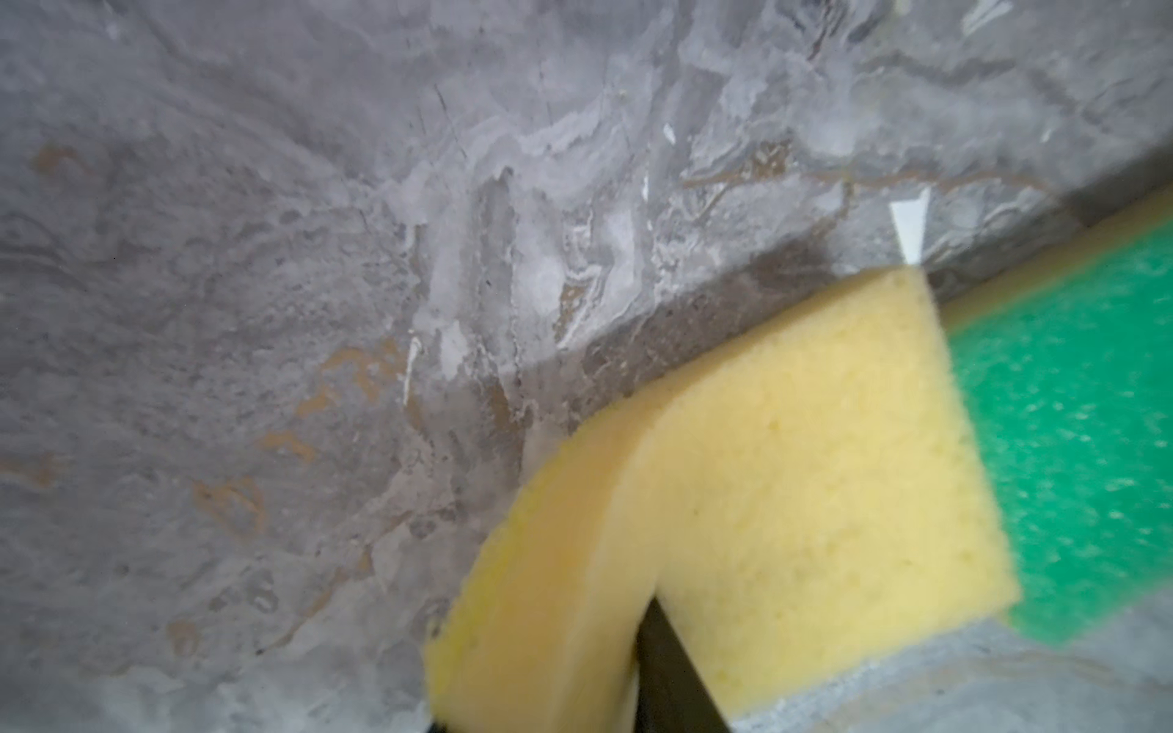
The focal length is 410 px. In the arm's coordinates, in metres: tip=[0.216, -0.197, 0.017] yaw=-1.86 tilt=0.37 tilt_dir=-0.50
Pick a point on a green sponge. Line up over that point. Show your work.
Green sponge: at (1060, 334)
Going straight down, the gripper lands at: (574, 590)
Error right in the image ≈ 0.097 m
Error up in the image ≈ 0.059 m
Image right, in the arm's axes = (cos(yaw), sin(yaw)) = (cos(-1.86), sin(-1.86)) = (-0.285, -0.958)
Image up, in the arm's axes = (-sin(yaw), cos(yaw)) = (0.958, -0.285)
Move = error right · image right + error up · image up = 0.097 · (-0.285, -0.958) + 0.059 · (0.958, -0.285) = (0.029, -0.110) m
Goal = tip + move = (0.216, -0.197) + (0.029, -0.110) = (0.245, -0.307) m
Distance to move = √(0.029² + (-0.110)²) = 0.114 m
Lined up before the move (within 0.02 m)? 0.114 ≥ 0.02, so no
